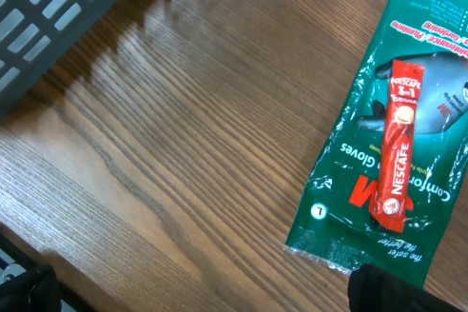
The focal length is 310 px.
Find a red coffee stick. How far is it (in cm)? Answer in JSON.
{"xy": [386, 209], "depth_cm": 28.0}
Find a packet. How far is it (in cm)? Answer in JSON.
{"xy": [448, 36], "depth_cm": 28.7}
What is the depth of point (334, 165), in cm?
28.7
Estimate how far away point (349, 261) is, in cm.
28.1
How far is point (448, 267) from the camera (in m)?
0.297
